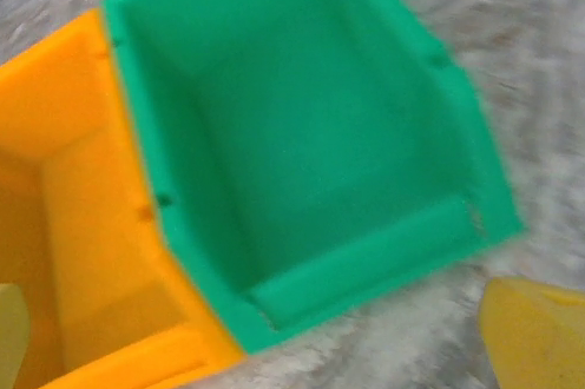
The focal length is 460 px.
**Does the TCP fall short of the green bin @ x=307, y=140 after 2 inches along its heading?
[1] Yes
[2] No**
1

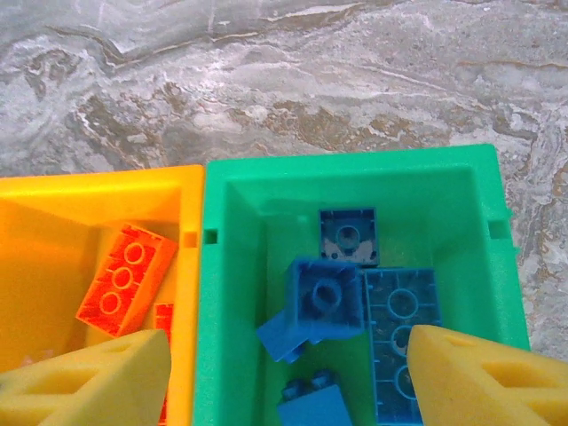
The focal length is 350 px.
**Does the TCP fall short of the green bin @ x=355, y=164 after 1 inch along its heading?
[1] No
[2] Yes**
2

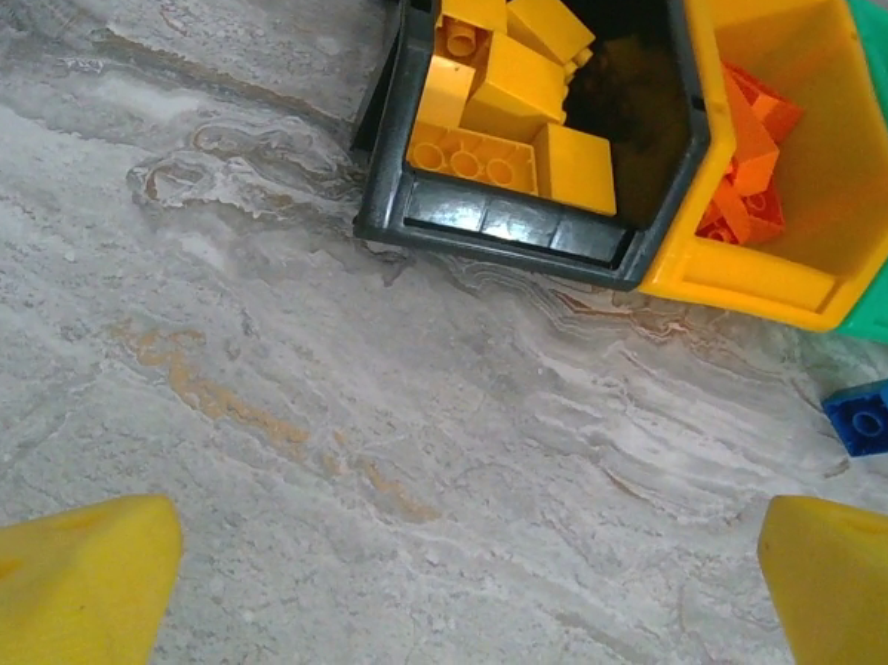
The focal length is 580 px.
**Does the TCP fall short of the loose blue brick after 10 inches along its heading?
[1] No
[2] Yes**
1

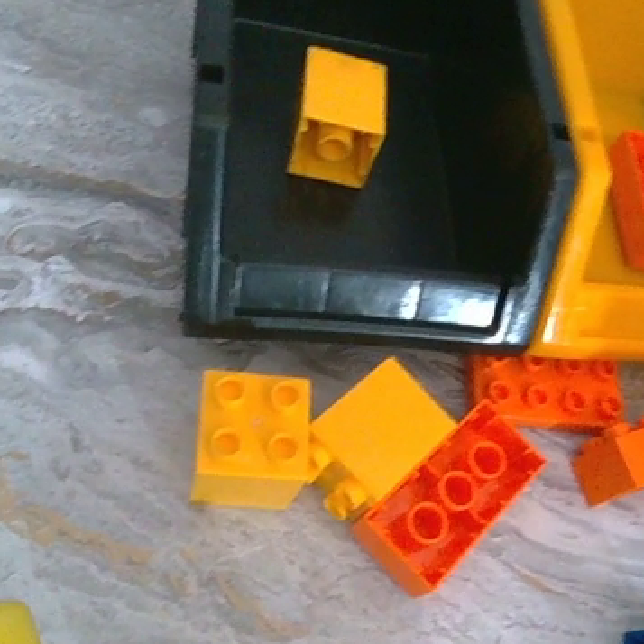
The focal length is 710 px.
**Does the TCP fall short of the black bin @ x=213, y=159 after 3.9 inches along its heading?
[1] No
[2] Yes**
2

